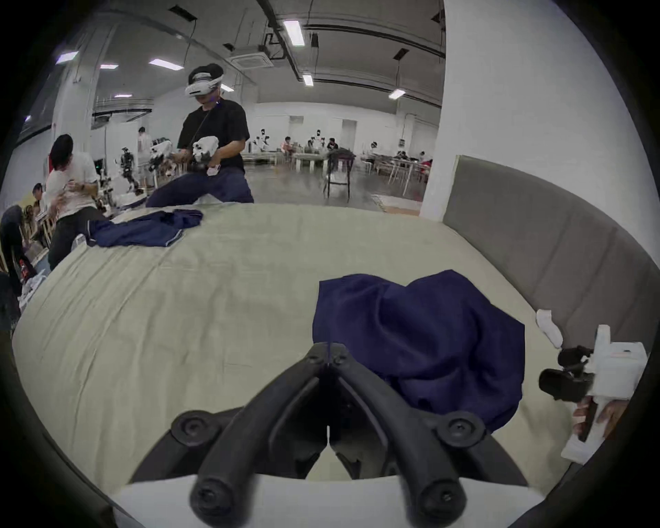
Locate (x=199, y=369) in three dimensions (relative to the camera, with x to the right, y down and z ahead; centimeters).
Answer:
(-18.6, 14.9, 21.1)

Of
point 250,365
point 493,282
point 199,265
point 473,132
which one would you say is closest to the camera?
point 250,365

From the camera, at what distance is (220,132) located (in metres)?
0.871

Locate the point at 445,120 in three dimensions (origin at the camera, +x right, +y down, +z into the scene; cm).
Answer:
(78.8, -99.2, 94.3)

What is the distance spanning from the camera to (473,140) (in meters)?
0.731

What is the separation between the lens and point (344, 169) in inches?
110.75

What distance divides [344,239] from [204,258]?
1.327 feet

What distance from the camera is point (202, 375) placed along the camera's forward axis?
0.204m

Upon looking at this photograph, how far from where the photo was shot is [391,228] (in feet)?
2.396

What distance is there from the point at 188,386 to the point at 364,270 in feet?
1.378

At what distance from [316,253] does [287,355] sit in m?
0.293

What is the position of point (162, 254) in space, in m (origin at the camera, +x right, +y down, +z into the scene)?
(-0.481, -0.030, 0.422)

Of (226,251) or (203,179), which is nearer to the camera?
(226,251)

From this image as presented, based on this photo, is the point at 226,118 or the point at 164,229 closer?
the point at 164,229

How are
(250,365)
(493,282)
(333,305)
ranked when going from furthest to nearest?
(493,282) > (333,305) > (250,365)

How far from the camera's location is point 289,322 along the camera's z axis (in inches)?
12.19

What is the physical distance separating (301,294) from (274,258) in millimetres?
144

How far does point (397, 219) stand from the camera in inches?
33.30

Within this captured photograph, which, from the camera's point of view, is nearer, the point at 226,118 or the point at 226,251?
the point at 226,251

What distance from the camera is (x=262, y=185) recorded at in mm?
3519

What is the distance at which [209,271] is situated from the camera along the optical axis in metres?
0.392

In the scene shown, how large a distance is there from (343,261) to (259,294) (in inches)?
8.77

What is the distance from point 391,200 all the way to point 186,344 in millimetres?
3408
